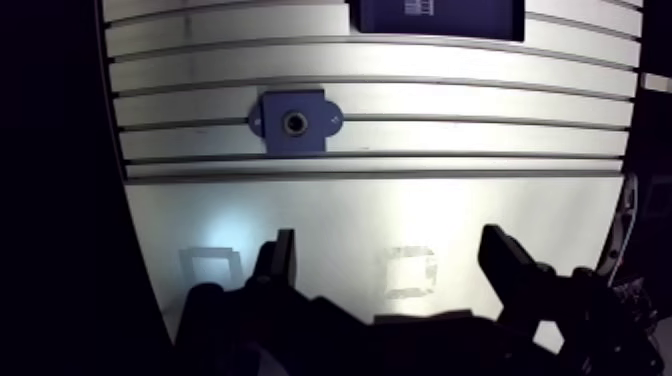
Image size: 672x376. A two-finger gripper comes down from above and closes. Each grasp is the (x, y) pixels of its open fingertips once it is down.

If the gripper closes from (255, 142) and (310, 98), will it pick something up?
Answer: No

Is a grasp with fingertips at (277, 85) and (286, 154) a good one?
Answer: Yes

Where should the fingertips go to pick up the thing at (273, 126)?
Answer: [[290, 85], [299, 154]]

